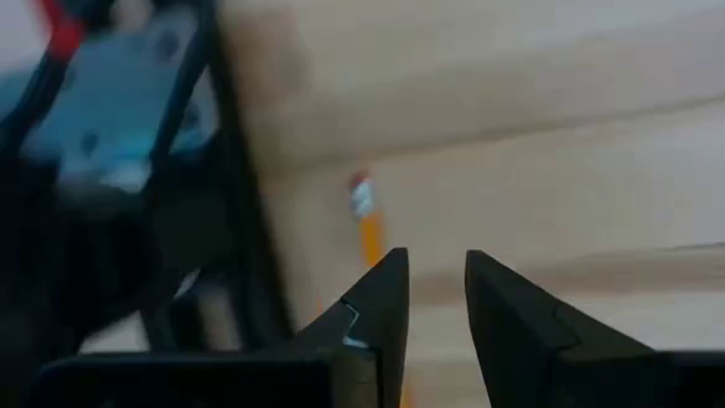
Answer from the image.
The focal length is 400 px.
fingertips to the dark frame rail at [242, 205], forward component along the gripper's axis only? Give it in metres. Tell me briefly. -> 0.065 metres forward.
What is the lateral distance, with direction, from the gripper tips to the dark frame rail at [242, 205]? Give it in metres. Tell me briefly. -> Something like 0.079 metres to the left.
